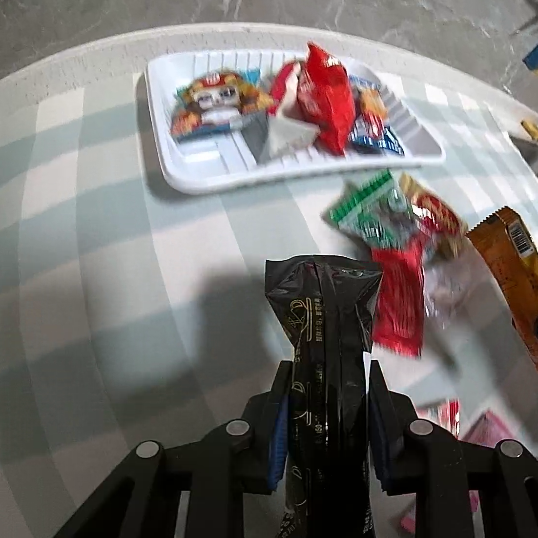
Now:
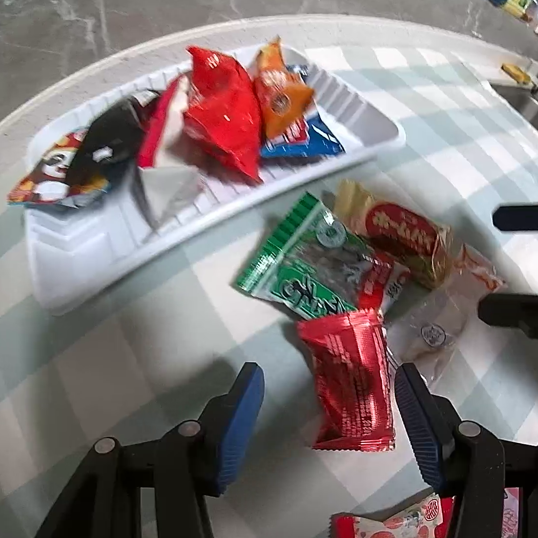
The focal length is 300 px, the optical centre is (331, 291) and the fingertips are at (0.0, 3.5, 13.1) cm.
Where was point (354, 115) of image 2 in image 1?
[410, 132]
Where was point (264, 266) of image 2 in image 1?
[349, 209]
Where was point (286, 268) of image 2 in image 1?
[364, 215]
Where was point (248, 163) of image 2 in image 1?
[342, 140]
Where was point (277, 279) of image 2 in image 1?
[358, 219]
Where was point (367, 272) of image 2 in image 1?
[414, 234]
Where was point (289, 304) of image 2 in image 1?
[365, 238]
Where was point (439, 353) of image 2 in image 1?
[455, 300]
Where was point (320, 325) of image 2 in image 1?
[384, 255]
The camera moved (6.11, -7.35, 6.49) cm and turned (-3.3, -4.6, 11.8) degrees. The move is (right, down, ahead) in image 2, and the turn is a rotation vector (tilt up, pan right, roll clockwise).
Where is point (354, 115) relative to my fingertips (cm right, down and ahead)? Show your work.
Same point in image 1: (410, 132)
Lens distortion: too large to triangulate
Estimated depth: about 27.1 cm
Right of the camera: about 2.4 cm
Down from the camera: about -18.2 cm
From the fingertips = (right, down, depth) - fingertips = (2.4, -18.2, 27.1) - (0.0, 3.5, 13.1) = (2.4, -21.7, 14.0) cm
Between the fingers? no
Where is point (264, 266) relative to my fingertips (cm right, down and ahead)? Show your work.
Same point in image 1: (349, 209)
Lens distortion: small
With the camera's turn undone = (349, 209) rotated by (3.3, 4.6, -11.8) degrees = (354, 185)
Parallax in x = 354 - 264 = 90 px
Pixels from centre = 354 - 331 = 23 px
Depth = (focal length * move right - pixels from centre * move ahead) / parallax = (300 * 6.11 - 23 * 6.49) / 90 = (1833 - 149.27) / 90 = 1683.73 / 90 = 18.7 cm
Right of the camera = (x - centre x) * depth / focal length = (264 - 331) * 18.7 / 300 = -4.2 cm
Down from the camera = (y - centre y) * depth / focal length = (266 - 291) * 18.7 / 300 = -1.6 cm
From the fingertips = (right, down, depth) - fingertips = (-4.2, -1.6, 18.7) - (0.0, 3.5, 13.1) = (-4.2, -5.1, 5.6) cm
Between the fingers? no
